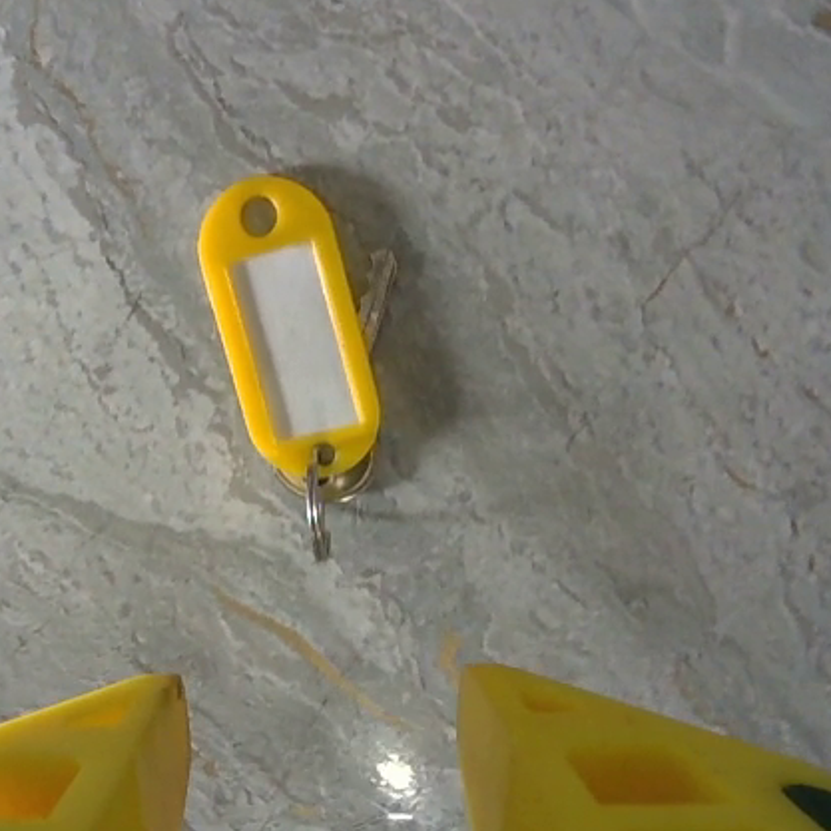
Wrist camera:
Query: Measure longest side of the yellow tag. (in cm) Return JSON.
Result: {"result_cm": 5}
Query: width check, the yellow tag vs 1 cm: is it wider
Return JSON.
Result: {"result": true}
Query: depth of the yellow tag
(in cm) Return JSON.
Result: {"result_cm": 12}
